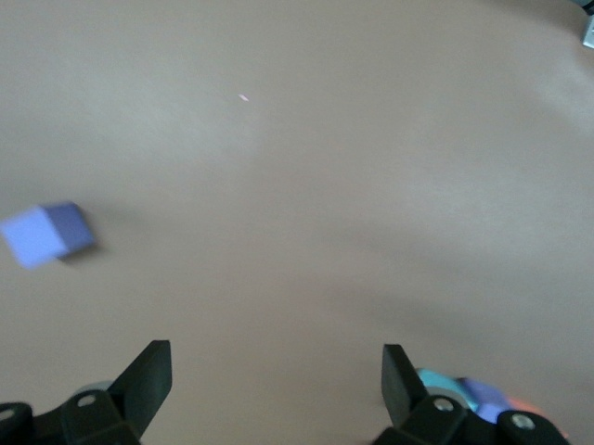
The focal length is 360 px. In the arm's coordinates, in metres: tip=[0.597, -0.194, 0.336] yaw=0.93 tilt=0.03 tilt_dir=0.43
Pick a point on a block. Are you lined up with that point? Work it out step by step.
Block: pixel (44, 234)
Spot straight below the gripper: (285, 246)
Gap right in the image ≈ -0.290 m
Gap up in the image ≈ 0.031 m
Image right, in the arm's axes = (cos(yaw), sin(yaw)) = (cos(0.93), sin(0.93)) = (0.598, 0.802)
Image up, in the arm's axes = (-sin(yaw), cos(yaw)) = (-0.802, 0.598)
Move = gap right × image right + gap up × image up = -0.290 × (0.598, 0.802) + 0.031 × (-0.802, 0.598) = (-0.198, -0.214) m
Target = tip + move = (0.597, -0.194) + (-0.198, -0.214) = (0.399, -0.408) m
Distance to move = √((-0.198)² + (-0.214)²) = 0.292 m
Lined up (within 0.02 m)? 0.292 ≥ 0.02, so no
